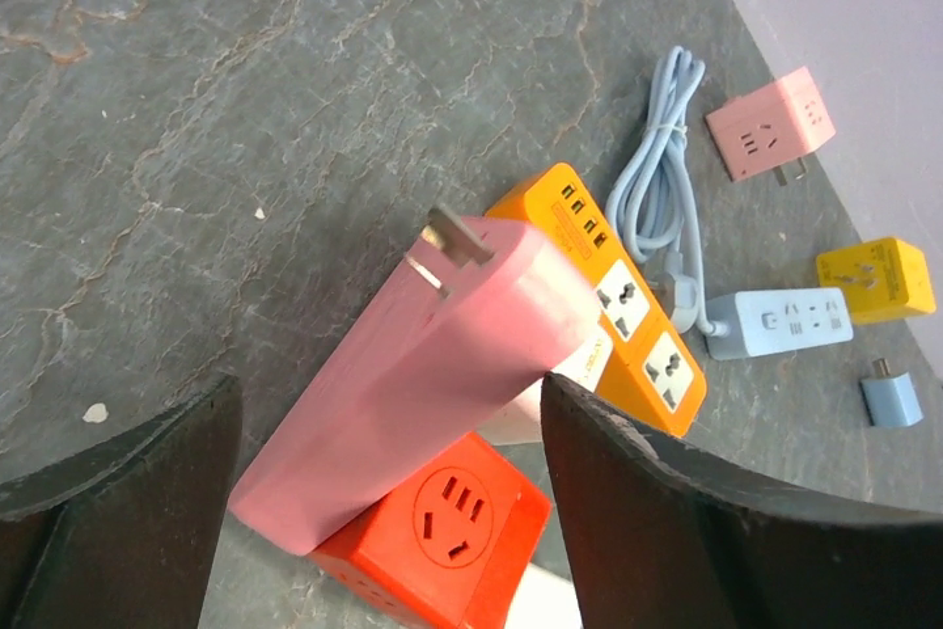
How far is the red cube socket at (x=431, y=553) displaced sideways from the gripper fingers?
For the red cube socket at (x=431, y=553): 0.5 in right.
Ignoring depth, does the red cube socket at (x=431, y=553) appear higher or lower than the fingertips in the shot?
In the shot, the red cube socket at (x=431, y=553) appears lower than the fingertips.
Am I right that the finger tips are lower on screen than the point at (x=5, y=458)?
No.
